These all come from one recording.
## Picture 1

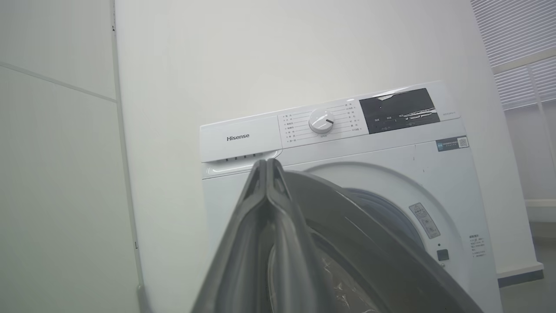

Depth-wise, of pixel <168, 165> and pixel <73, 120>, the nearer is pixel <73, 120>.
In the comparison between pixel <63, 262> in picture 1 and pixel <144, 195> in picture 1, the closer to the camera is pixel <63, 262> in picture 1.
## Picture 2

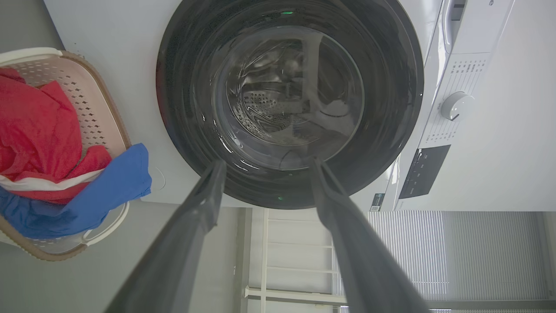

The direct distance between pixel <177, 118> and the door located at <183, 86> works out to 6.7cm.
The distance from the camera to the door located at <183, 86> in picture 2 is 40.1cm.
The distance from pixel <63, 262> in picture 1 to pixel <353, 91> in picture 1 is 143.7cm.
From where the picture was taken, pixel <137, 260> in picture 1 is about 111.6cm away.
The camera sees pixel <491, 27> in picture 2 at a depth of 34.7cm.
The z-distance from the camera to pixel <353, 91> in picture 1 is 106.6cm.
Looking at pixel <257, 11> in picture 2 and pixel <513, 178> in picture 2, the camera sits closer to pixel <257, 11> in picture 2.
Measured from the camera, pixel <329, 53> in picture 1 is 111.5cm away.
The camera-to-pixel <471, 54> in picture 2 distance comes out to 36.9cm.
